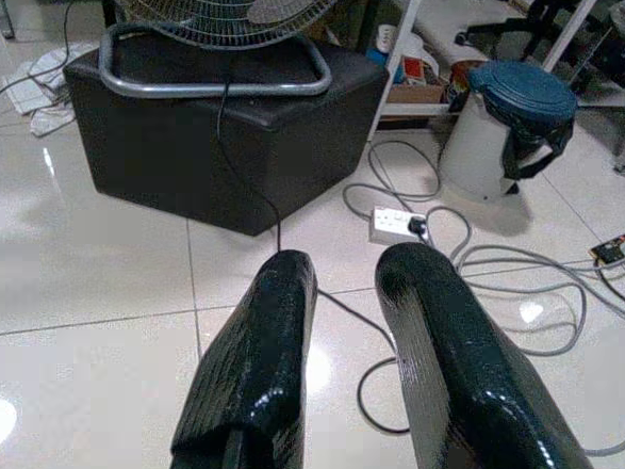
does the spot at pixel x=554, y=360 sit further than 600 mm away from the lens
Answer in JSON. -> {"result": true}
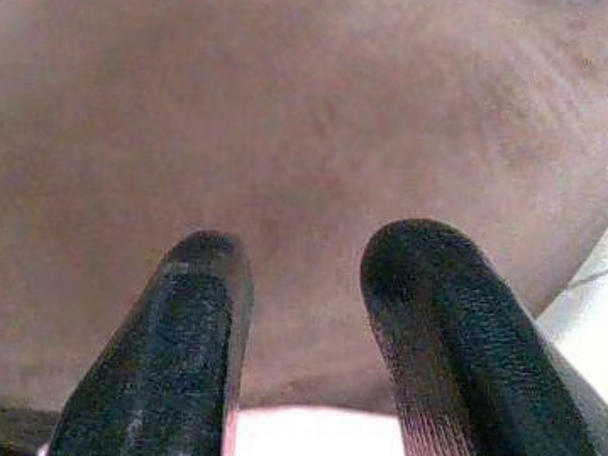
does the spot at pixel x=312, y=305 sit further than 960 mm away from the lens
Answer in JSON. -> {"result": false}
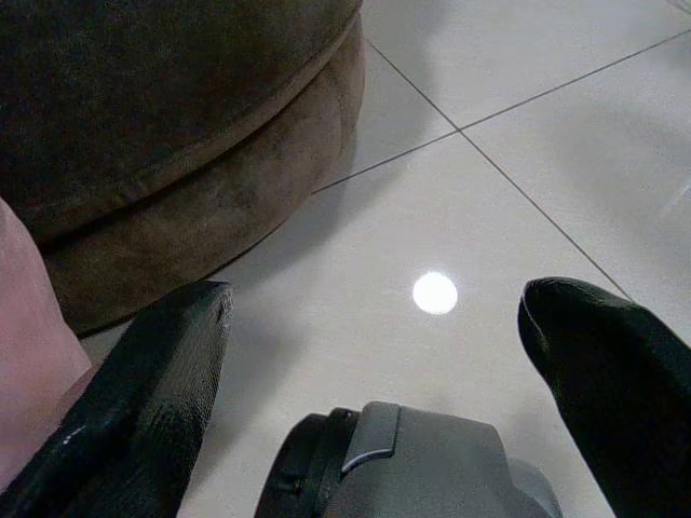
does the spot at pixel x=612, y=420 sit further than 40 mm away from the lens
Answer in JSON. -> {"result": true}
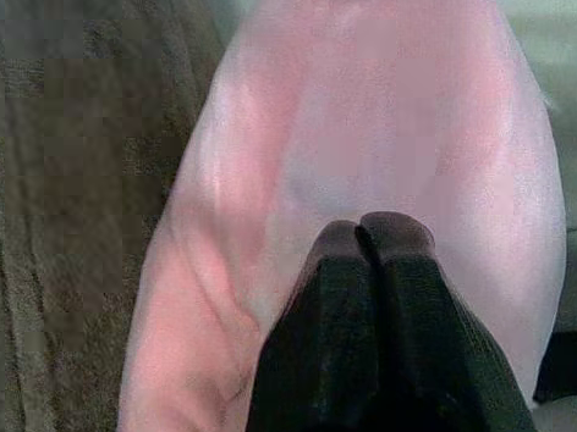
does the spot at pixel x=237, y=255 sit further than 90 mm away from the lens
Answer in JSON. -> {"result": true}
